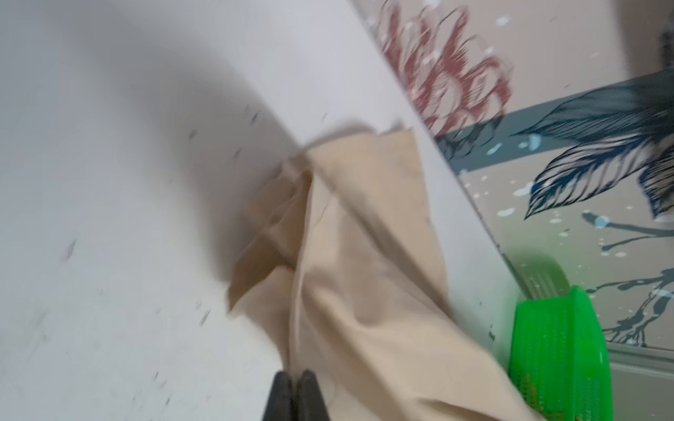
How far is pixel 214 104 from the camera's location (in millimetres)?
264

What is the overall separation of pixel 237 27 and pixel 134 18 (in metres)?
0.09

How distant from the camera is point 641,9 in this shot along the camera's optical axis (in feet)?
1.28

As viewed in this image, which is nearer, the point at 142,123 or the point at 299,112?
the point at 142,123

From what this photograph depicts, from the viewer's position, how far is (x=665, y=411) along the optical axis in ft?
2.63

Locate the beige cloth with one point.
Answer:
[363,313]

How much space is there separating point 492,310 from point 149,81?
0.62m

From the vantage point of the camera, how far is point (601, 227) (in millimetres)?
644

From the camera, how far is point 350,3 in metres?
0.41

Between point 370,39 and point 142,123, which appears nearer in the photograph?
point 142,123

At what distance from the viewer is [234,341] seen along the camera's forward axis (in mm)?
265

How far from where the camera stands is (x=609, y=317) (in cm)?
82.3

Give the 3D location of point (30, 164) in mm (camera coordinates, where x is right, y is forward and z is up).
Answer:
(-169, 173, 23)

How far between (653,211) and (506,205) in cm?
18.6

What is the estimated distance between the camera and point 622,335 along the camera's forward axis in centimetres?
85.5

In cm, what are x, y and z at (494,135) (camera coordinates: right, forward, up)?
(23.3, 56.1, 10.9)

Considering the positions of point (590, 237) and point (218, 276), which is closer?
point (218, 276)

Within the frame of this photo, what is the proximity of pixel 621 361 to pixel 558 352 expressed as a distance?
1.220 ft
